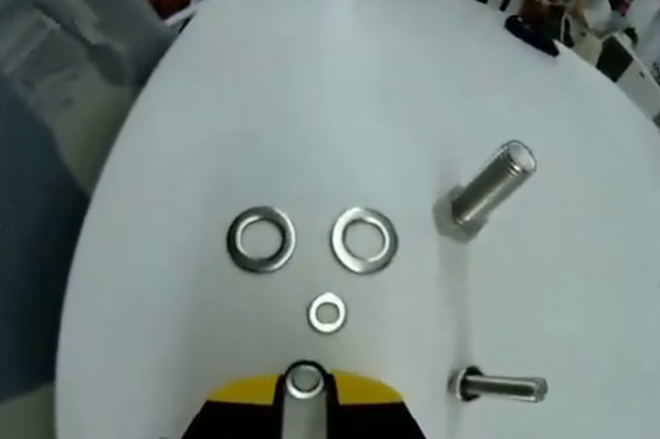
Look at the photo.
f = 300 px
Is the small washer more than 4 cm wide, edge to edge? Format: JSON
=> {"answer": false}
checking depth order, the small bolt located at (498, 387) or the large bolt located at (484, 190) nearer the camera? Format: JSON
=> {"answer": "small bolt"}
